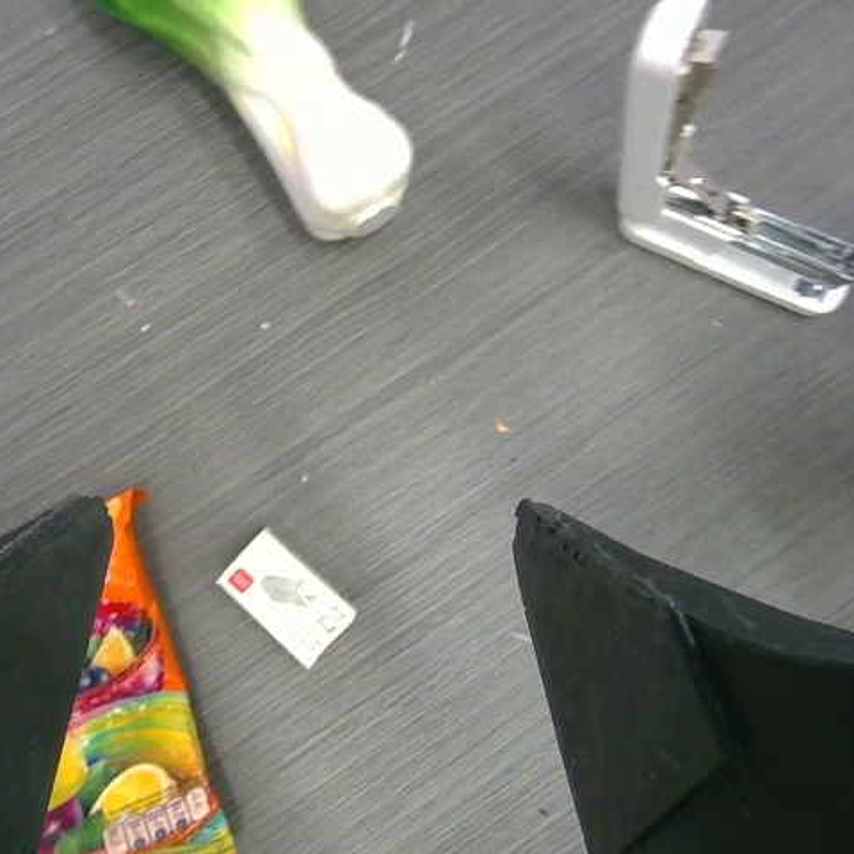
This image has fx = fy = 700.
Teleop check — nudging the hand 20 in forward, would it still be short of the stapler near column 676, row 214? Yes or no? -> no
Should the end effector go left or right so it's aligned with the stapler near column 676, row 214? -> right
